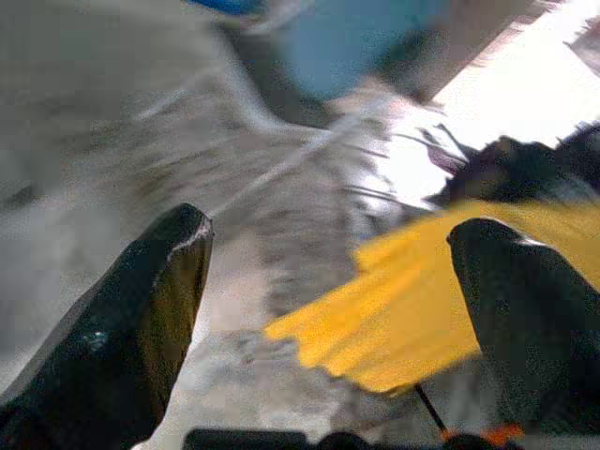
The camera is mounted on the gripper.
Q: What depth would a depth sensor at the camera report for the spot at pixel (46, 292) in cm?
A: around 80.0 cm
Q: What depth would a depth sensor at the camera report for the spot at pixel (232, 69) in cm?
A: around 85.2 cm
Q: What depth would a depth sensor at the camera report for the spot at pixel (524, 256) in cm?
A: around 7.7 cm
Q: What depth would a depth sensor at the camera report for the spot at pixel (491, 274) in cm?
A: around 8.3 cm
Q: What depth would a depth sensor at the camera report for the spot at pixel (98, 201) in cm?
A: around 89.5 cm
Q: What depth would a depth sensor at the camera report for the spot at pixel (56, 232) in cm?
A: around 83.3 cm
Q: Compute the norm of the vector from the spot at pixel (98, 201) to the spot at pixel (491, 274). (Unit: cm)
A: around 97.1 cm
Q: Say whether the spot at pixel (154, 388) is located less than 5 cm from the camera that shot this.
A: nope
